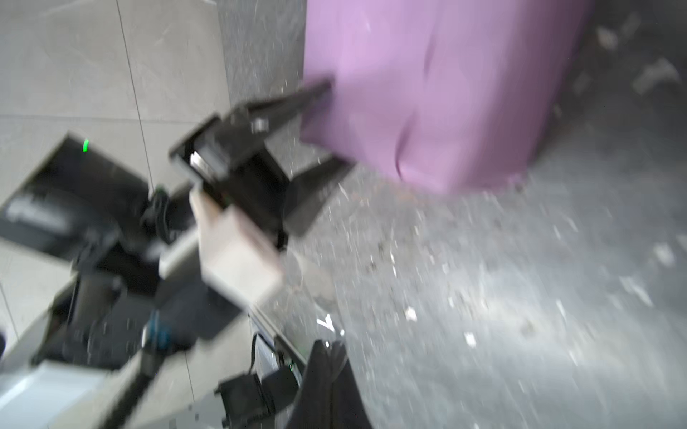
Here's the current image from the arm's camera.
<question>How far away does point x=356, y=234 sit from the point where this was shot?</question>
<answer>27.1 cm</answer>
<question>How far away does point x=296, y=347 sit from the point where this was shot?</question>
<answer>46.8 cm</answer>
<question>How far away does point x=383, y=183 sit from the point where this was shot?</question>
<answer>22.8 cm</answer>
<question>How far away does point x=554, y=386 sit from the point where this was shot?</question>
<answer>14.6 cm</answer>
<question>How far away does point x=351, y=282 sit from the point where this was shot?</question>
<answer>29.1 cm</answer>
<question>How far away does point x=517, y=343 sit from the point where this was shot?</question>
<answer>15.8 cm</answer>
